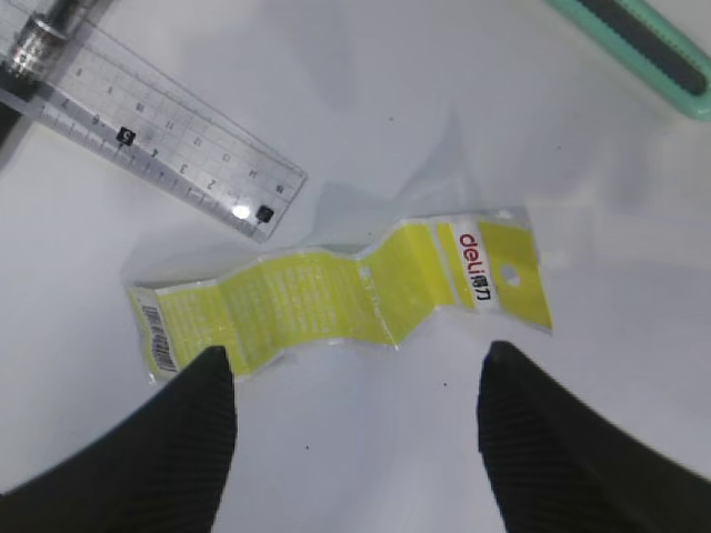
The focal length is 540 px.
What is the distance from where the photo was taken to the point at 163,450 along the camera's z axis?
0.08m

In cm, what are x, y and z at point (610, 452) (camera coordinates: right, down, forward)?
(3.5, 2.9, 7.7)

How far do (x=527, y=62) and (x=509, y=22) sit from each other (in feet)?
0.04

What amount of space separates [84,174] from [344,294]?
0.10 m

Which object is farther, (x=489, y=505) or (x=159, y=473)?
(x=489, y=505)

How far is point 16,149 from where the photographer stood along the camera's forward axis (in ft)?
0.61

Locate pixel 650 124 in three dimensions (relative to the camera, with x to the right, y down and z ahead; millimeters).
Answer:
(92, -38, 174)

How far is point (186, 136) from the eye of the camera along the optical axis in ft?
0.59

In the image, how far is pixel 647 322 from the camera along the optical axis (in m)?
0.19

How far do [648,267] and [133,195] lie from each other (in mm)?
178

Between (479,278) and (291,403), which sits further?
(291,403)

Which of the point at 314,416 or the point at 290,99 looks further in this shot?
the point at 314,416

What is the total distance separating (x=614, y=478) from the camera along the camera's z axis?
7.0 cm

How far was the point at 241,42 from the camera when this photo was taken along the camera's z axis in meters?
0.17

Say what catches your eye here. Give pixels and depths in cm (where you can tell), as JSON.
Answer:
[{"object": "mint-green knife", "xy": [650, 57], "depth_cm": 16.5}, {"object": "waste paper", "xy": [346, 293], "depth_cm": 18.4}, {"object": "clear ruler", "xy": [168, 123]}]

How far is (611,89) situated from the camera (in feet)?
0.56

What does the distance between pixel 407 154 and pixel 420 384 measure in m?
0.09

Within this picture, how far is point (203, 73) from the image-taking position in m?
0.18
